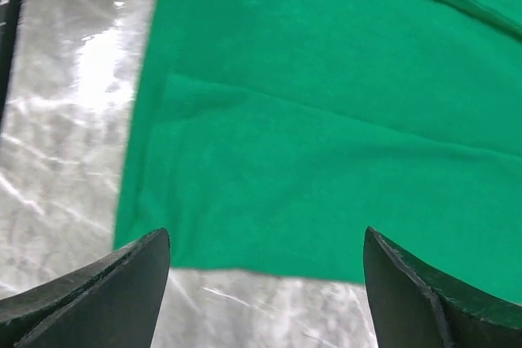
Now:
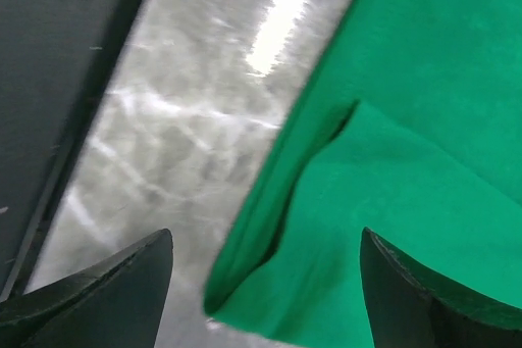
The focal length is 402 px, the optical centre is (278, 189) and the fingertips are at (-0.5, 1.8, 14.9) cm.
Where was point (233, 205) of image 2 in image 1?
[115, 160]
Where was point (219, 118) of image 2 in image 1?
[86, 102]
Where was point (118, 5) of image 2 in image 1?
[0, 48]
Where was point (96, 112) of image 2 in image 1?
[2, 117]
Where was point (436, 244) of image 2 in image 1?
[286, 164]
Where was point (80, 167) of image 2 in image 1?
out of view
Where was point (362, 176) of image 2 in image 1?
[201, 124]
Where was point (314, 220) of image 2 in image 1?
[174, 167]
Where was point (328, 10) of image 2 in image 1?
[140, 15]
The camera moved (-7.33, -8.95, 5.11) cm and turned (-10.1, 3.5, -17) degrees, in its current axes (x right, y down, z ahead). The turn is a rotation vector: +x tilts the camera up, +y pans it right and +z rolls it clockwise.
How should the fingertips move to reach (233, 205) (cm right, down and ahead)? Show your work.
Match in image 1: (115, 160)
Lens distortion: small
Corrected for the turn = (115, 160) rotated by (10.1, -3.5, 17) degrees = (106, 32)
Parallax in y = 32 − 205 = -173 px
Pixels from centre = 32 − 189 = -157 px
Depth = (focal length × move down − pixels from centre × move ahead) ÷ parallax = (402 × (-8.95) − (-157) × 5.11) ÷ (-173) = (-3597.9 − (-802.27)) ÷ (-173) = -2795.63 ÷ (-173) = 16.2 cm
Right of the camera = (x − centre x) × depth ÷ focal length = (233 − 278) × 16.2 ÷ 402 = -1.8 cm
Down from the camera = (y − centre y) × depth ÷ focal length = (205 − 189) × 16.2 ÷ 402 = 0.6 cm
Offset = (right, down, depth) − fingertips = (-1.8, 0.6, 16.2) − (-0.5, 1.8, 14.9) = (-1.3, -1.2, 1.3) cm
Between the fingers? no
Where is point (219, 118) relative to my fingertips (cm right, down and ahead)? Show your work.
Match in image 1: (86, 102)
Lens distortion: small
Corrected for the turn = (86, 102) rotated by (10.1, -3.5, 17) degrees = (89, -42)
Parallax in y = -42 − 118 = -160 px
Pixels from centre = -42 − 189 = -231 px
Depth = (focal length × move down − pixels from centre × move ahead) ÷ parallax = (402 × (-8.95) − (-231) × 5.11) ÷ (-160) = (-3597.9 − (-1180.41)) ÷ (-160) = -2417.49 ÷ (-160) = 15.1 cm
Right of the camera = (x − centre x) × depth ÷ focal length = (219 − 278) × 15.1 ÷ 402 = -2.2 cm
Down from the camera = (y − centre y) × depth ÷ focal length = (118 − 189) × 15.1 ÷ 402 = -2.7 cm
Offset = (right, down, depth) − fingertips = (-2.2, -2.7, 15.1) − (-0.5, 1.8, 14.9) = (-1.7, -4.5, 0.2) cm
Between the fingers? no
